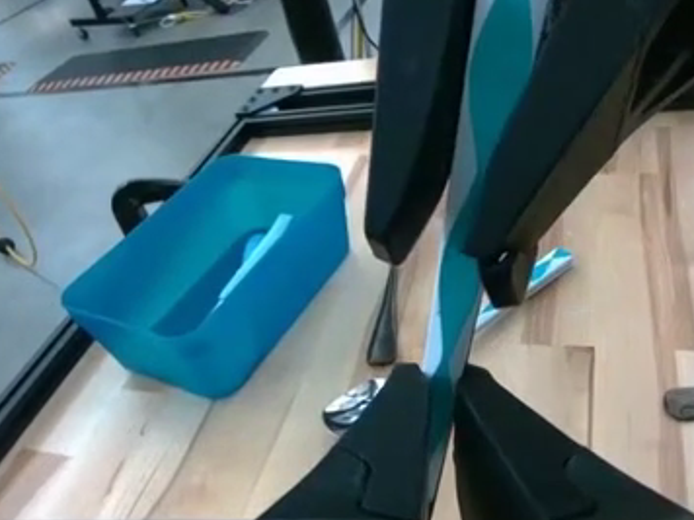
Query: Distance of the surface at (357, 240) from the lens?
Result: 19.7 in
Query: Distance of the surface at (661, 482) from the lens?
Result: 11.4 in
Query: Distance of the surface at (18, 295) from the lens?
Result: 85.2 in
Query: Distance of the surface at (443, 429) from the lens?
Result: 3.5 in
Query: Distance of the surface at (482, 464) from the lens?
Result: 3.0 in
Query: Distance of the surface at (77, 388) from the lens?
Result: 17.6 in
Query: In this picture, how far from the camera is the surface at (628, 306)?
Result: 14.9 in
